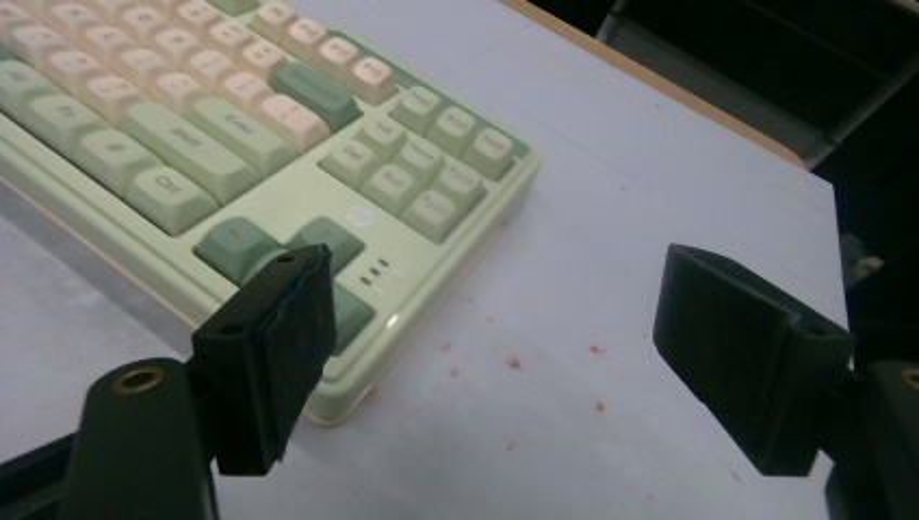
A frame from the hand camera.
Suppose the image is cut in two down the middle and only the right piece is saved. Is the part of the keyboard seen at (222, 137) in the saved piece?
No.
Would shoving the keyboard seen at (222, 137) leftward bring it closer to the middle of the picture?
No.
